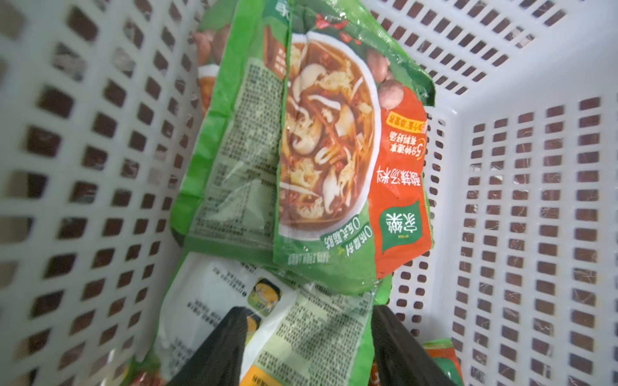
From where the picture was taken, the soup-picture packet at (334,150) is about 5 inches away.
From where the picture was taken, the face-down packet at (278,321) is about 5 inches away.
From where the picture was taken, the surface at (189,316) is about 4 inches away.
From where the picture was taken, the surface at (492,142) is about 7 inches away.
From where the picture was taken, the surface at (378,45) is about 5 inches away.
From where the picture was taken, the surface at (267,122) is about 4 inches away.
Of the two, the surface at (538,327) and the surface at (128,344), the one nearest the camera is the surface at (128,344).
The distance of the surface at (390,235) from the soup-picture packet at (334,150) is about 3 inches.
